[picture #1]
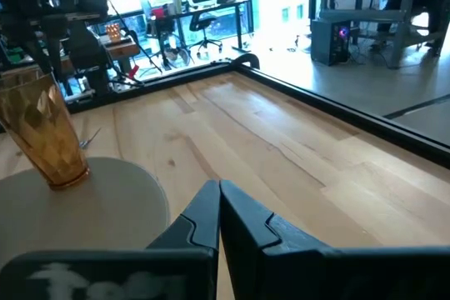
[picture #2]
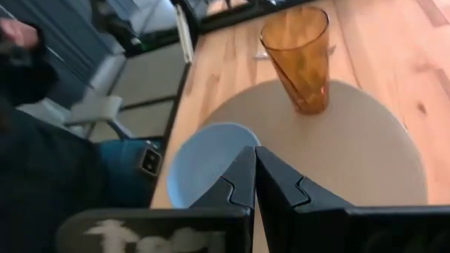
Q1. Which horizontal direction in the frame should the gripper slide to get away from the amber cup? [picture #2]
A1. Left.

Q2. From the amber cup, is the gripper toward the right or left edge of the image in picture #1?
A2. Right.

